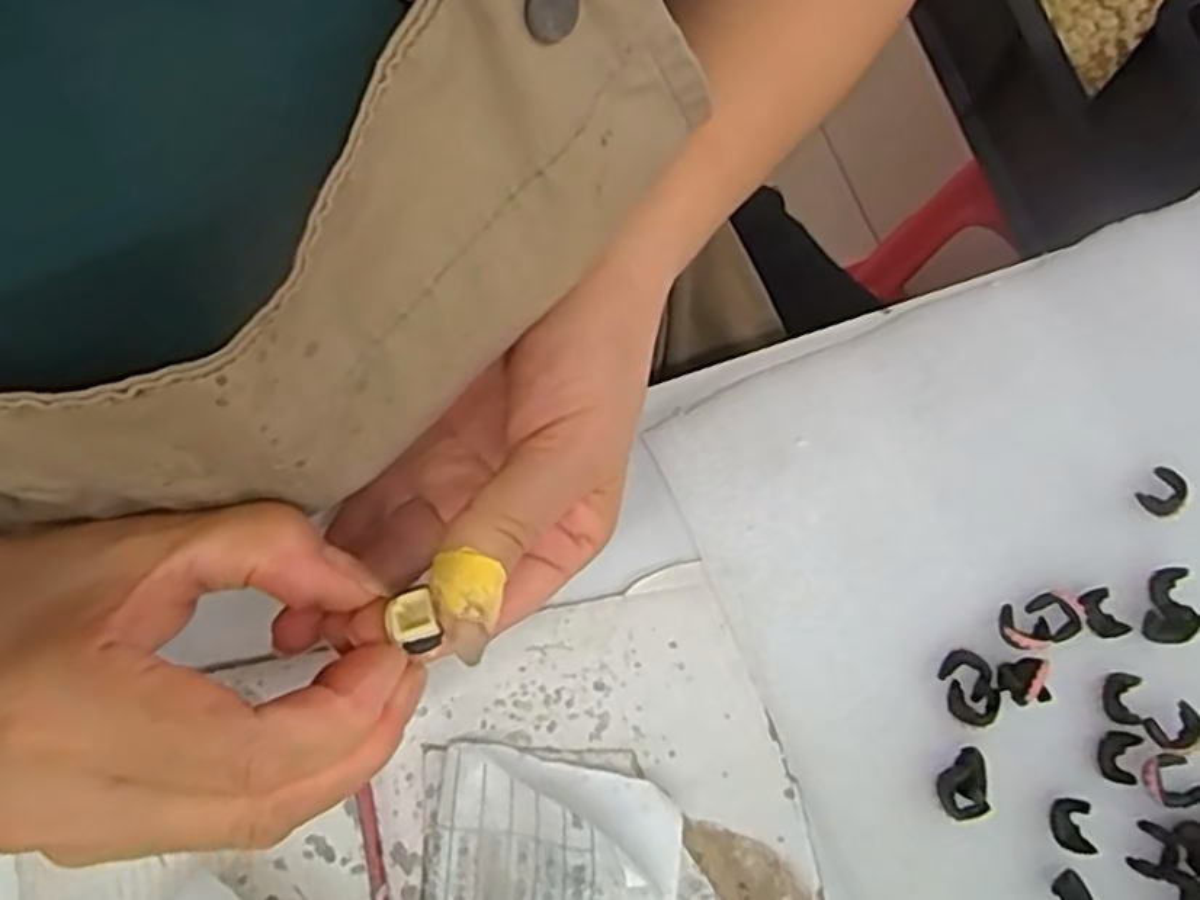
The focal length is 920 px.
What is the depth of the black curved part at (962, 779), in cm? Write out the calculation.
Edge pixels: (963, 747), (963, 821)
Actual size ≈ 2.3 cm
Apparent size = 821 - 747 = 74 px
Distance = focal length * actual size / apparent size = 920 * 2.3 / 74 = 28.6 cm
